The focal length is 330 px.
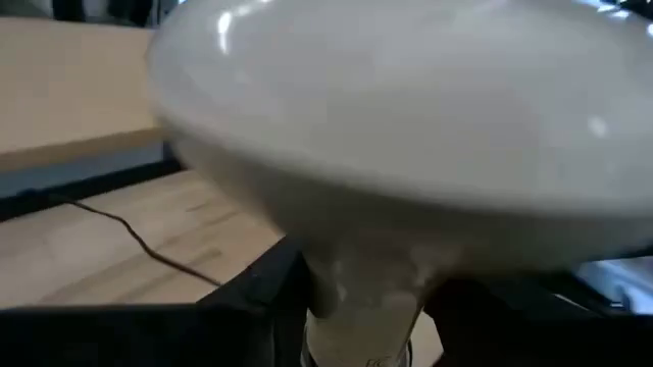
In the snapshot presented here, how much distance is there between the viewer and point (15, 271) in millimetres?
342

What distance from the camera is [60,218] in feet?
1.38

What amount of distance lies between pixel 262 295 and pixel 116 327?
3.0 cm

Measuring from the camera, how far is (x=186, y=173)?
1.940ft

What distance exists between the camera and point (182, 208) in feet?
1.67

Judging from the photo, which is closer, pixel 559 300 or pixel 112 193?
pixel 559 300

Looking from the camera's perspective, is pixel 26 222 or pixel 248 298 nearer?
pixel 248 298

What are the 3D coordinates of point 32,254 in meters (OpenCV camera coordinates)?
(-0.332, 0.076, 0.365)

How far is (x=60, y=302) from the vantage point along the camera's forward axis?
0.33 meters

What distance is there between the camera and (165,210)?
492 millimetres

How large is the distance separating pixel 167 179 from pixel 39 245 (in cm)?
20.9

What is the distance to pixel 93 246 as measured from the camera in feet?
1.31

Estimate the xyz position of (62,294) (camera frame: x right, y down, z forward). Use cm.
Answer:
(-27.4, 11.1, 33.6)

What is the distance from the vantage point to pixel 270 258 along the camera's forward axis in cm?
8.2

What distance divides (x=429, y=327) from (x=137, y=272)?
1.191ft

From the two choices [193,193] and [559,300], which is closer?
[559,300]

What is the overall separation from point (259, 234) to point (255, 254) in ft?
0.15
